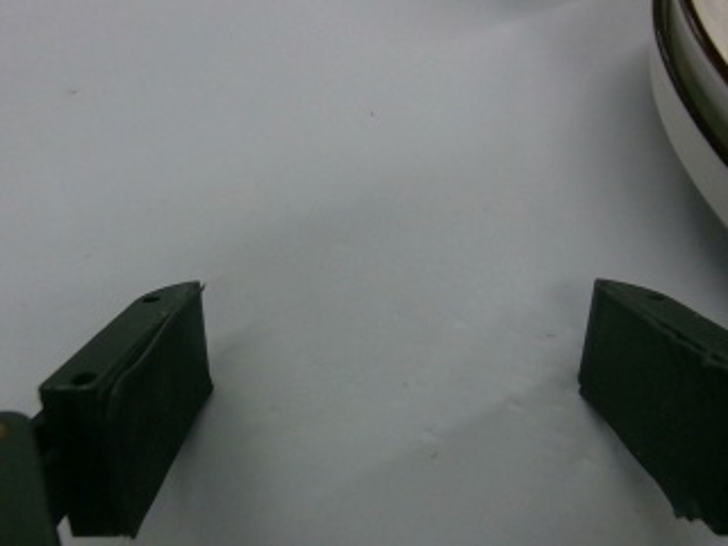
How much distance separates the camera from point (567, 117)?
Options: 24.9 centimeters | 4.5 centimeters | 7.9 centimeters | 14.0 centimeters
14.0 centimeters
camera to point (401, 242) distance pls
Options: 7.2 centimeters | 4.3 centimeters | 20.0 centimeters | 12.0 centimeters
12.0 centimeters
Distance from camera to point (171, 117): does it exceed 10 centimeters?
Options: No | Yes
Yes
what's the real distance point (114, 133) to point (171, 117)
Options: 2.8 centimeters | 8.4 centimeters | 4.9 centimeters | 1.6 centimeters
1.6 centimeters
